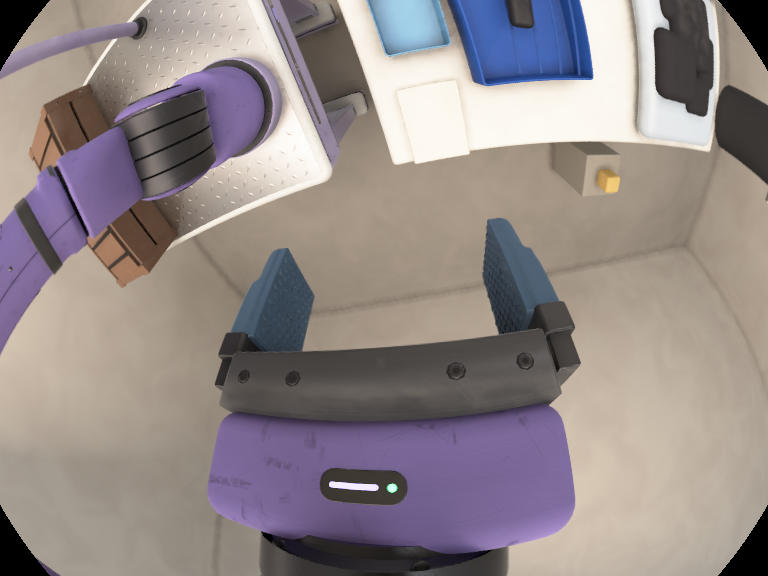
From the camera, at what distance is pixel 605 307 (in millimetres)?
1528

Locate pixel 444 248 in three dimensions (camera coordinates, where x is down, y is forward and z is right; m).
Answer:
(-0.272, 1.788, 0.417)

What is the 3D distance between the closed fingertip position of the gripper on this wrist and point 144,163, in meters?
0.286

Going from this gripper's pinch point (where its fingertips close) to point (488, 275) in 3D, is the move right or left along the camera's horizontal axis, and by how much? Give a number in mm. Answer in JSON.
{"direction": "right", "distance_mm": 47}

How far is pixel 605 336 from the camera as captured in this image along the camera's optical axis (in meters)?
1.396

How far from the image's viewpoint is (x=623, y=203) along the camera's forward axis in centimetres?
134.9

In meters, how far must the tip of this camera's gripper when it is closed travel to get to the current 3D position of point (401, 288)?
1.971

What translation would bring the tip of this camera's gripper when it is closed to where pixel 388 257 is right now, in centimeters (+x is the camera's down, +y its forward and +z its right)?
(-20.2, 173.3, 2.9)

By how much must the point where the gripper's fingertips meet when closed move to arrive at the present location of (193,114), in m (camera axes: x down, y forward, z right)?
(-0.176, 0.062, -0.211)

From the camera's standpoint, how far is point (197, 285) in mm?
1711

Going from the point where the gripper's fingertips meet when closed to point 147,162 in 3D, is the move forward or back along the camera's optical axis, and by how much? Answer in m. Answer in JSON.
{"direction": "forward", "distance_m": 0.048}

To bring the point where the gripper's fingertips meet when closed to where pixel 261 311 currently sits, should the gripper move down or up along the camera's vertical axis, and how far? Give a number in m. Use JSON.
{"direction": "down", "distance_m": 0.023}

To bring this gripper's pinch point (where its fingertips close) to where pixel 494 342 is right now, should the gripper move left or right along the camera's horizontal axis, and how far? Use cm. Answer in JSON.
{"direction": "right", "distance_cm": 2.5}

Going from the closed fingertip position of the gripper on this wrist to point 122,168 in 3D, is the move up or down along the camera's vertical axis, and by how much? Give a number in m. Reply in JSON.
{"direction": "up", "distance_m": 0.109}

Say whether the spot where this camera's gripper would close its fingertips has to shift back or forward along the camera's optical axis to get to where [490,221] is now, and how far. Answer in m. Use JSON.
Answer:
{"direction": "back", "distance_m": 0.023}

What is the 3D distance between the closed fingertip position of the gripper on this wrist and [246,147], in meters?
0.416

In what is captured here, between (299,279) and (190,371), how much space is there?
199.9 cm

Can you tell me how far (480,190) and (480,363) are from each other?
5.278ft

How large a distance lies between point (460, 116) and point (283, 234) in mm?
1505

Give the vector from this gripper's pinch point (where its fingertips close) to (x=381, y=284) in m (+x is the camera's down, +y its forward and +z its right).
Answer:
(-0.014, 1.938, -0.022)
